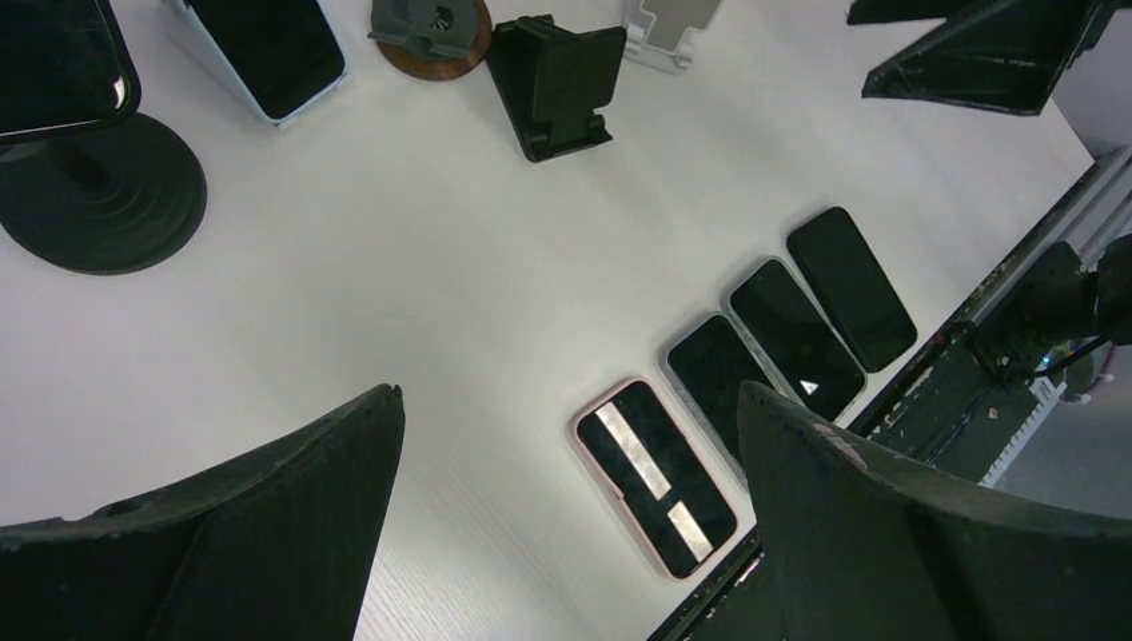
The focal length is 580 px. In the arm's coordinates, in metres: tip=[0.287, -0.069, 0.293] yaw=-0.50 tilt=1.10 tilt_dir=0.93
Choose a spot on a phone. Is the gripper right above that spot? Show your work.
Phone: at (52, 60)
Where the gripper would land: (469, 425)
Gap right in the image ~ -0.141 m
Gap up in the image ~ 0.096 m
Image right, in the arm's axes = (cos(yaw), sin(yaw)) = (cos(-0.50), sin(-0.50)) = (0.878, -0.479)
Image up, in the arm's axes = (-sin(yaw), cos(yaw)) = (0.479, 0.878)
Move = gap right * image right + gap up * image up = -0.141 * (0.878, -0.479) + 0.096 * (0.479, 0.878) = (-0.078, 0.152) m
New position = tip + move = (0.287, -0.069) + (-0.078, 0.152) = (0.209, 0.083) m
Distance to move = sqrt((-0.078)**2 + 0.152**2) = 0.171 m
Lined up (within 0.02 m)? 0.171 >= 0.02, so no
